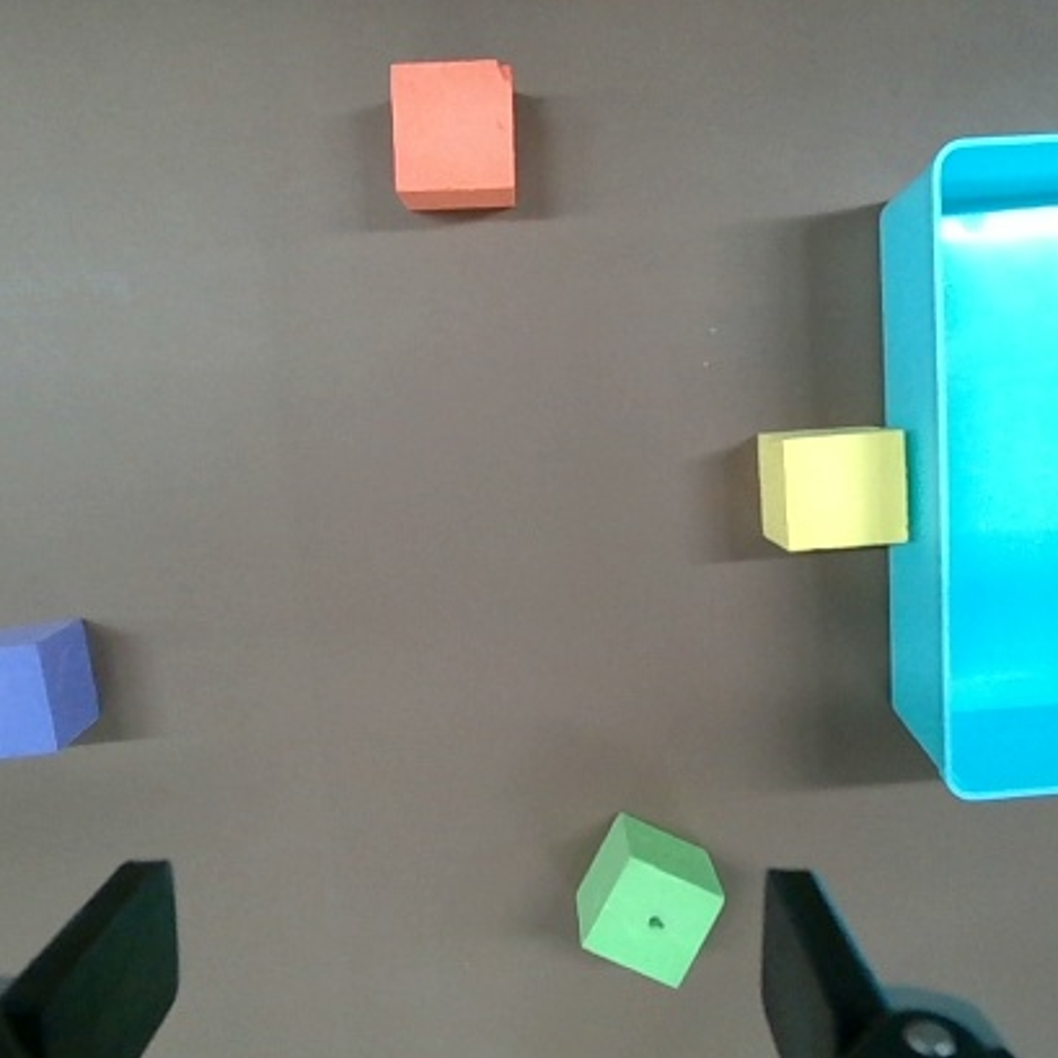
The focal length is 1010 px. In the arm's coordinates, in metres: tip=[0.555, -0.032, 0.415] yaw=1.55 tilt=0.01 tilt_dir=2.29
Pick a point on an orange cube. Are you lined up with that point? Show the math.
Orange cube: at (453, 107)
Where the gripper would land: (512, 551)
Error right in the image ≈ -0.024 m
Error up in the image ≈ 0.231 m
Image right, in the arm's axes = (cos(yaw), sin(yaw)) = (cos(1.55), sin(1.55)) = (0.021, 1.000)
Image up, in the arm's axes = (-sin(yaw), cos(yaw)) = (-1.000, 0.021)
Move = error right × image right + error up × image up = -0.024 × (0.021, 1.000) + 0.231 × (-1.000, 0.021) = (-0.232, -0.019) m
New position = tip + move = (0.555, -0.032) + (-0.232, -0.019) = (0.323, -0.051) m
Distance to move = √((-0.232)² + (-0.019)²) = 0.233 m
Lined up (within 0.02 m)? 0.233 ≥ 0.02, so no
